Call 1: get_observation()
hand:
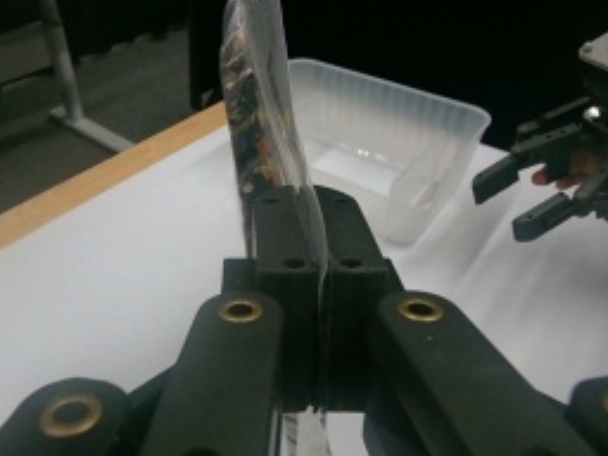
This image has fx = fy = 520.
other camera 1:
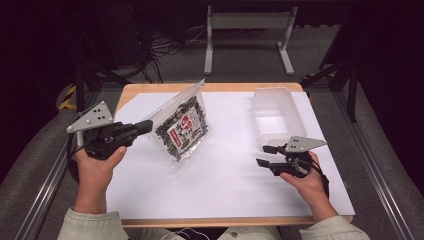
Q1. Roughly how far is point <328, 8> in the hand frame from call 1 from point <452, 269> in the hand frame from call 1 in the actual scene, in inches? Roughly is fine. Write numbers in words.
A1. Twenty-nine inches

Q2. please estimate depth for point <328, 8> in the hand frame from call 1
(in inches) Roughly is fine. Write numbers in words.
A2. Forty-one inches

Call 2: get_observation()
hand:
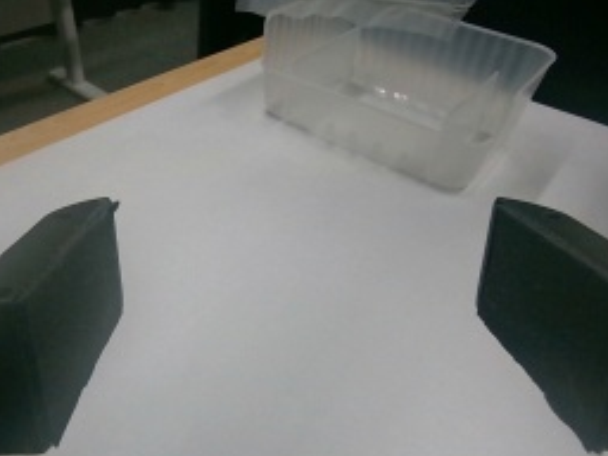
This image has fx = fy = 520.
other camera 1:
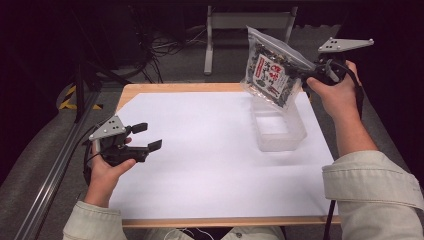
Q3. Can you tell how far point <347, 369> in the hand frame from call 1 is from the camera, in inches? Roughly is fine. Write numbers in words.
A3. Four inches

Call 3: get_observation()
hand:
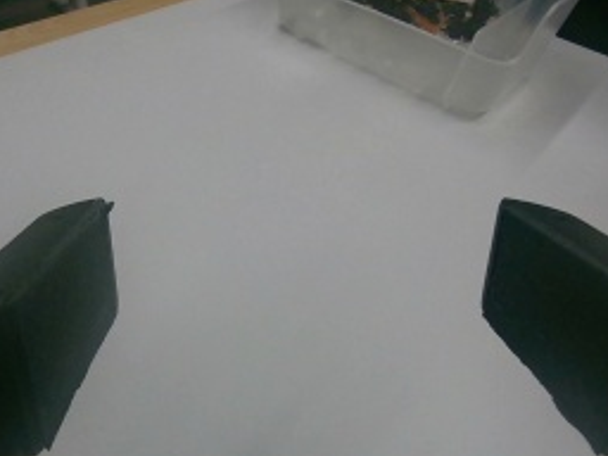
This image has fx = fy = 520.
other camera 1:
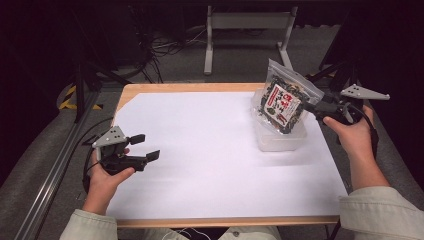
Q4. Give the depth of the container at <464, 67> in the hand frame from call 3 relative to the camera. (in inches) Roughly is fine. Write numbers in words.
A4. Sixteen inches

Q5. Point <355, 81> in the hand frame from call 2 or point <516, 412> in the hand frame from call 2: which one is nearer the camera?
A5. Point <516, 412> in the hand frame from call 2

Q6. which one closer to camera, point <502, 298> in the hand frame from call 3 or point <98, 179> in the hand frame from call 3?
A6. Point <502, 298> in the hand frame from call 3

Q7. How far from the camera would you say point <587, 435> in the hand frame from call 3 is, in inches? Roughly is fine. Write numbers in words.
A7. Three inches

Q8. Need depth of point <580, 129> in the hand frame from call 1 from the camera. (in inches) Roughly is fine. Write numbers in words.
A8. Sixteen inches

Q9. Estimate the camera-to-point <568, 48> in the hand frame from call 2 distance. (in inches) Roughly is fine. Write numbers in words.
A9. Twenty-four inches

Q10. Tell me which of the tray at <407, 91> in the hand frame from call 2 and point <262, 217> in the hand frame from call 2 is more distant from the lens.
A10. The tray at <407, 91> in the hand frame from call 2

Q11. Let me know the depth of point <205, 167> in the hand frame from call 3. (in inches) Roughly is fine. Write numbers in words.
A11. Thirteen inches

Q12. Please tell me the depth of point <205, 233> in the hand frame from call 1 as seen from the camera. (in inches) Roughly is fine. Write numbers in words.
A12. Twenty inches

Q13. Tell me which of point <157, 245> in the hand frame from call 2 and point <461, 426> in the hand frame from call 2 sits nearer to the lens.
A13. Point <461, 426> in the hand frame from call 2

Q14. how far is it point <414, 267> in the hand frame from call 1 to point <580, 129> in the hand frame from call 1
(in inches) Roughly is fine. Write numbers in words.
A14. Seven inches

